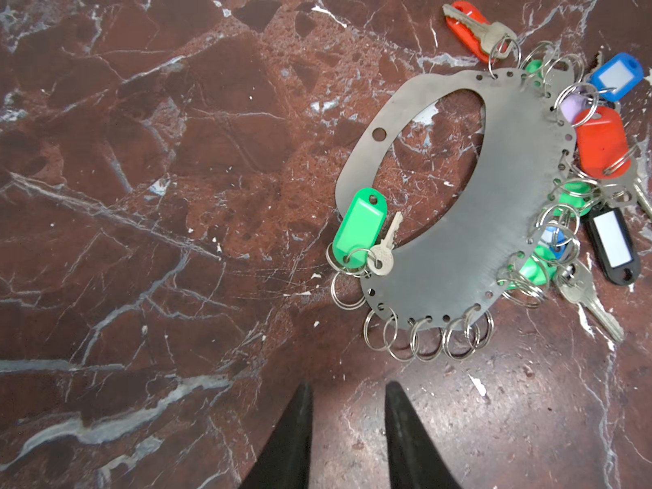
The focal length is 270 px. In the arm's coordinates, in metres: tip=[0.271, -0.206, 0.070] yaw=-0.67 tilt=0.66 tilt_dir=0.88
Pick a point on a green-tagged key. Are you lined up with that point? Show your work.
Green-tagged key: at (362, 223)
Going straight down, the gripper lands at: (344, 361)
Offset right in the picture ≈ 0.010 m
Offset up in the picture ≈ 0.073 m
Picture right, in the arm's axes = (cos(yaw), sin(yaw)) = (cos(-0.67), sin(-0.67)) = (0.784, -0.621)
Picture up, in the arm's axes = (-sin(yaw), cos(yaw)) = (0.621, 0.784)
Move = offset right · picture right + offset up · picture up = 0.010 · (0.784, -0.621) + 0.073 · (0.621, 0.784) = (0.053, 0.051) m
Target = tip + move = (0.271, -0.206) + (0.053, 0.051) = (0.324, -0.155) m
Distance to move = √(0.053² + 0.051²) = 0.074 m
Lined up (within 0.02 m)? 0.074 ≥ 0.02, so no
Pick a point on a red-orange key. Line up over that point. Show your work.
Red-orange key: at (601, 139)
Going straight down, the gripper lands at: (344, 361)
Offset right in the picture ≈ 0.151 m
Offset up in the picture ≈ 0.117 m
Picture right, in the arm's axes = (cos(yaw), sin(yaw)) = (cos(-0.67), sin(-0.67)) = (0.784, -0.621)
Picture up, in the arm's axes = (-sin(yaw), cos(yaw)) = (0.621, 0.784)
Move = offset right · picture right + offset up · picture up = 0.151 · (0.784, -0.621) + 0.117 · (0.621, 0.784) = (0.191, -0.002) m
Target = tip + move = (0.271, -0.206) + (0.191, -0.002) = (0.462, -0.208) m
Distance to move = √(0.191² + (-0.002)²) = 0.191 m
Lined up before the move (within 0.02 m)? 0.191 ≥ 0.02, so no
